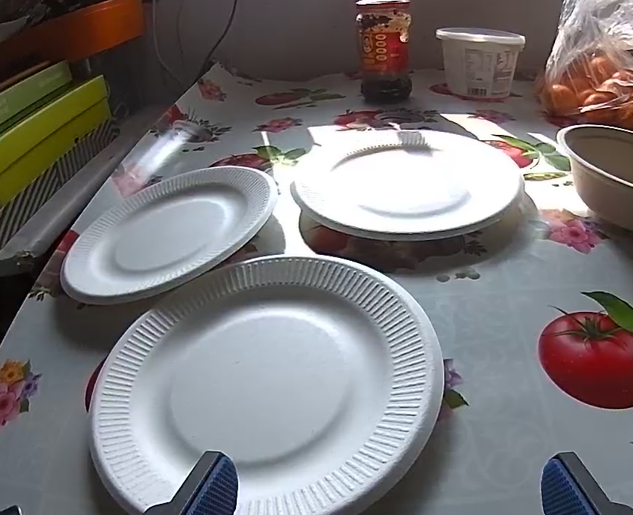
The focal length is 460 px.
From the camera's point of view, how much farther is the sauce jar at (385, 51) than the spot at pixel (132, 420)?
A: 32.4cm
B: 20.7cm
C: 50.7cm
A

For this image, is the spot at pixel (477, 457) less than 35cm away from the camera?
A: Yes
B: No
A

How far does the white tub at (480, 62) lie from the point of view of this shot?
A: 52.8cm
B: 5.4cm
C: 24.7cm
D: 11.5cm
A

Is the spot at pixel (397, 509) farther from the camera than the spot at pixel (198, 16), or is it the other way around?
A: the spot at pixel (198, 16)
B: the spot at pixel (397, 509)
A

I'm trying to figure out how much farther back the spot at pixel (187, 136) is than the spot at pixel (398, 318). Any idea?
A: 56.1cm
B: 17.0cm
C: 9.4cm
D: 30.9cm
D

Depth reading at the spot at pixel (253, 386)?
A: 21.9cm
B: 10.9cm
A

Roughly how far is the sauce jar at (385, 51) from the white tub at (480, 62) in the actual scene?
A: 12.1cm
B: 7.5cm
A

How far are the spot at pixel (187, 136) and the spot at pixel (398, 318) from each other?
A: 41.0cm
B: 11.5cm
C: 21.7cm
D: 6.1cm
A

